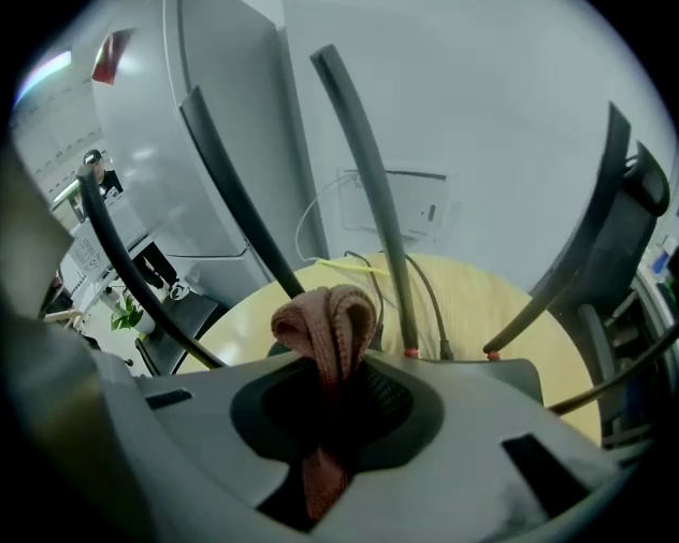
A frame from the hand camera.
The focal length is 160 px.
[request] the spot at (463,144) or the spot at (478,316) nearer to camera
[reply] The spot at (478,316).
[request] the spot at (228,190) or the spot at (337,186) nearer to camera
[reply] The spot at (228,190).
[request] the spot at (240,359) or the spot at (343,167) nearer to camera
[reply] The spot at (240,359).
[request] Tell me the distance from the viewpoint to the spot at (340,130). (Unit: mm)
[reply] 355 millimeters.
